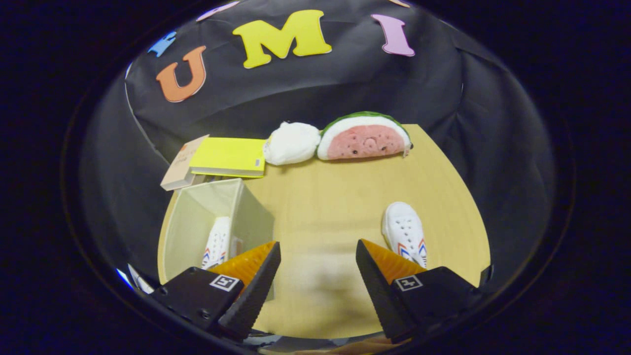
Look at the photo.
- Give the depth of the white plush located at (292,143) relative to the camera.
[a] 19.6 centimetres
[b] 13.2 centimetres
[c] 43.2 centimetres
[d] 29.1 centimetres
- [c] 43.2 centimetres
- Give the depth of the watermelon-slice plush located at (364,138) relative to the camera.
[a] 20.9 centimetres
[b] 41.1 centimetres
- [b] 41.1 centimetres
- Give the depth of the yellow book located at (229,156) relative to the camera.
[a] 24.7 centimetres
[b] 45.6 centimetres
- [b] 45.6 centimetres
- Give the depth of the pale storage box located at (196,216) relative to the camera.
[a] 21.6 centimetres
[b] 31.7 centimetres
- [b] 31.7 centimetres
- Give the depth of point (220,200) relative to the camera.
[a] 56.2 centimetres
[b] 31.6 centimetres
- [b] 31.6 centimetres
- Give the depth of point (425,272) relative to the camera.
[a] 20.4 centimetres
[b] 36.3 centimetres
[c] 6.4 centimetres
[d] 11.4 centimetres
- [c] 6.4 centimetres
